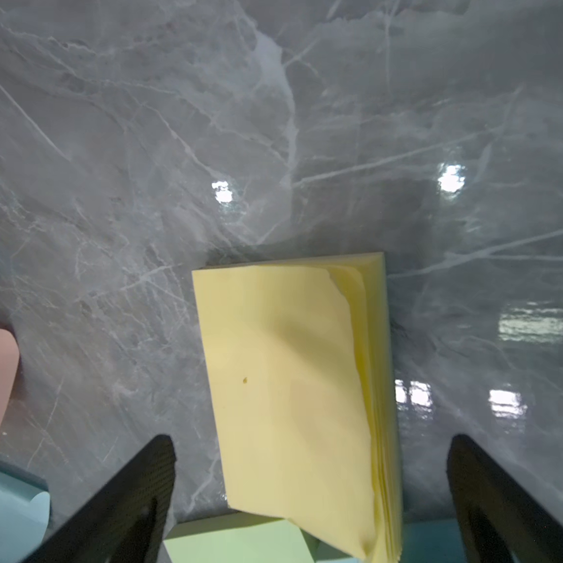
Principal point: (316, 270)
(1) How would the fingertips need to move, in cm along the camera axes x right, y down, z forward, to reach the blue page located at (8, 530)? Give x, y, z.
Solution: (-18.8, 10.4, 11.0)
